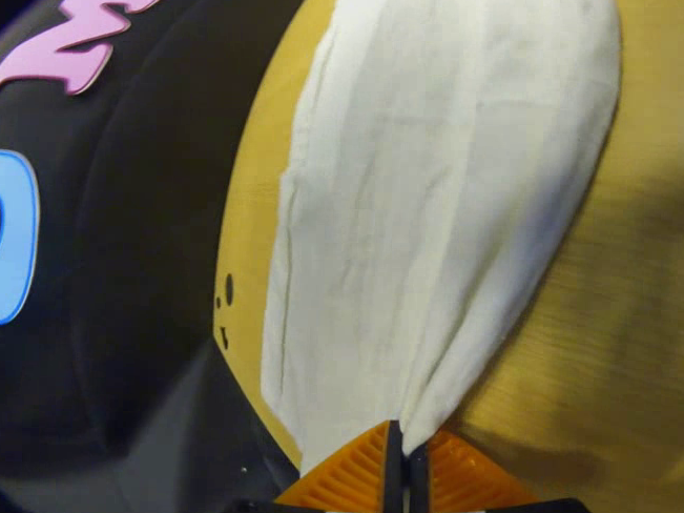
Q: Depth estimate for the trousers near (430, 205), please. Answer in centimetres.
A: Approximately 16.3 centimetres.
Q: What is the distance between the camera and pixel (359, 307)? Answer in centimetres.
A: Approximately 20.4 centimetres.
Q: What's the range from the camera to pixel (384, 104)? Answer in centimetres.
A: Approximately 20.7 centimetres.
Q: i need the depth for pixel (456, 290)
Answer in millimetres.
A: Approximately 134 millimetres.
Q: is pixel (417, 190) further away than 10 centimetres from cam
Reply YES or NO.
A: YES.
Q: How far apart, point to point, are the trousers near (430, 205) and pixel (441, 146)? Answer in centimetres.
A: Approximately 3.7 centimetres.
